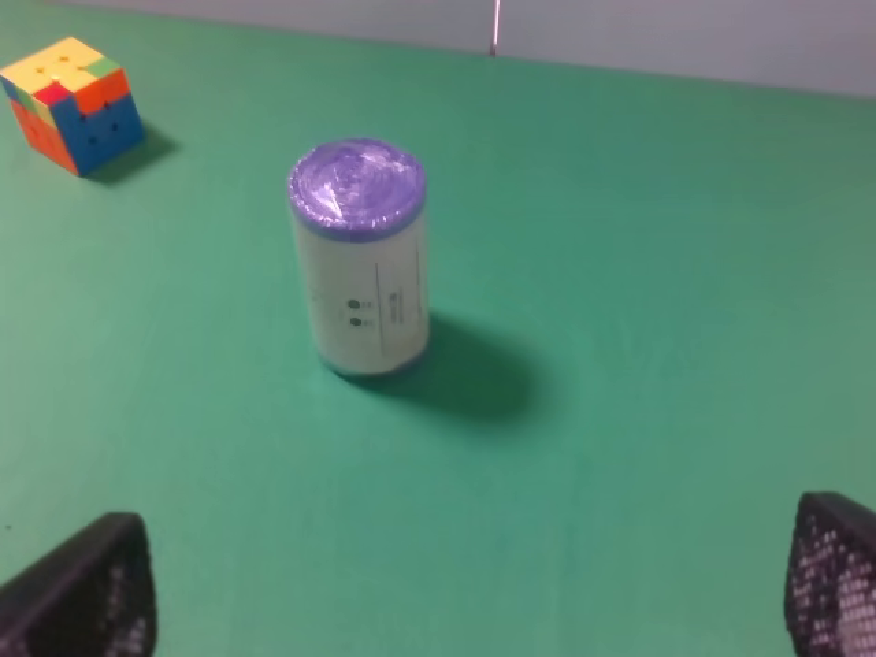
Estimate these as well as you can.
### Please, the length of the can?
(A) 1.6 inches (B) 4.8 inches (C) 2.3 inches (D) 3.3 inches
B

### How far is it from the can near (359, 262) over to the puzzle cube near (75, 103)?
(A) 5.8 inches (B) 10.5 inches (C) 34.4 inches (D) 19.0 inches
B

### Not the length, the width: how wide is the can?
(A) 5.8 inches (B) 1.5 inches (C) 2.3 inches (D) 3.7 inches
C

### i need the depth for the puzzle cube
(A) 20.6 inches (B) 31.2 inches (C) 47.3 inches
A

